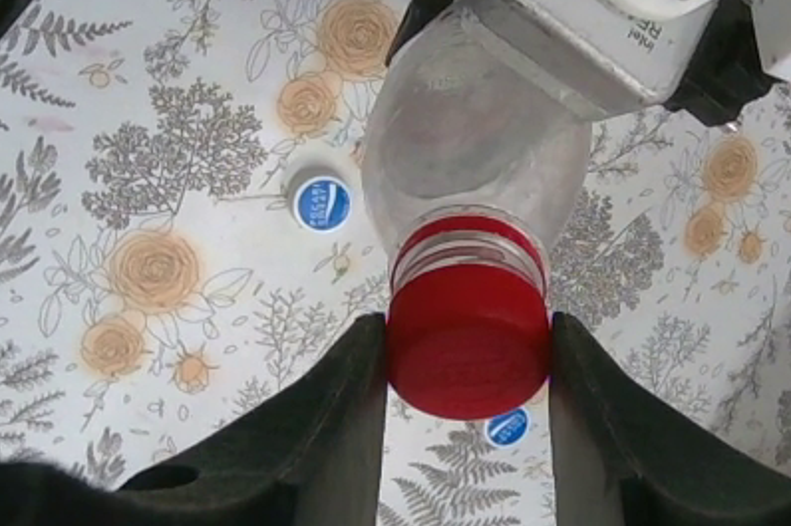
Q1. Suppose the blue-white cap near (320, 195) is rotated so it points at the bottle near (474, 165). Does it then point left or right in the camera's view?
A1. Right

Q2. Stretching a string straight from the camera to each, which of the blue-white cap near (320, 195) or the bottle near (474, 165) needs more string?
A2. The blue-white cap

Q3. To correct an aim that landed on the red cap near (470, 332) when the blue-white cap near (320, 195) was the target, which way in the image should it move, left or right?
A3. Left

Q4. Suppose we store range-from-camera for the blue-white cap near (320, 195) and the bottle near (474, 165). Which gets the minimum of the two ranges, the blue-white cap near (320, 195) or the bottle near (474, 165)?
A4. The bottle

